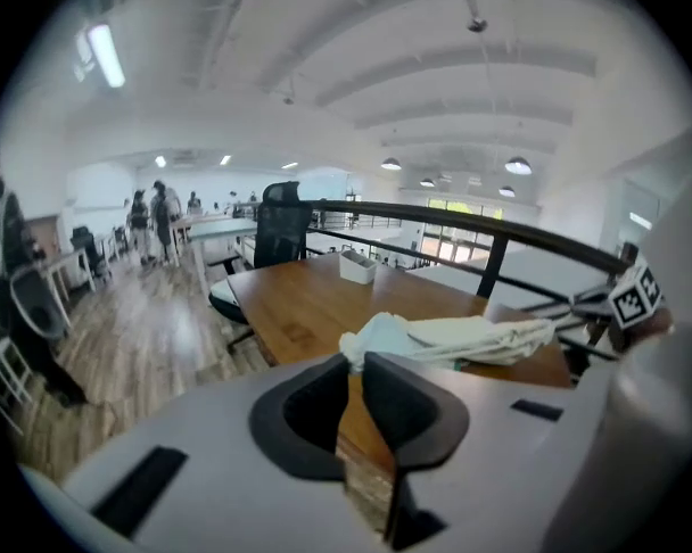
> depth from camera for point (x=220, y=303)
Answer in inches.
About 35.8 in.
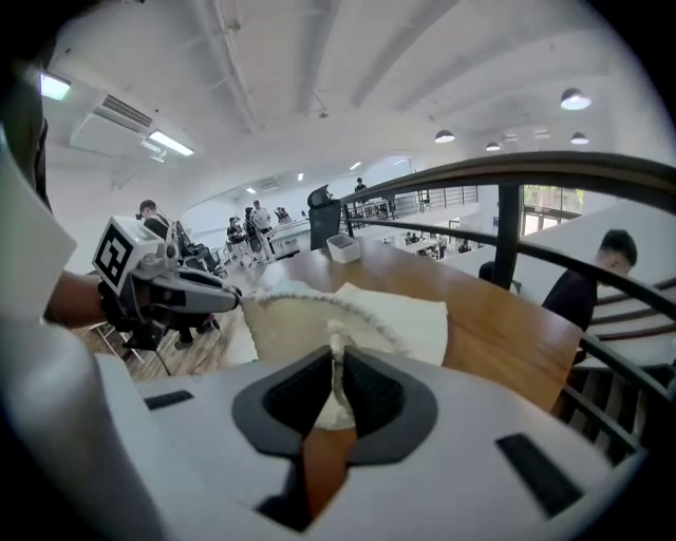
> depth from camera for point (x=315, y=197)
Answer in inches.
About 54.3 in.
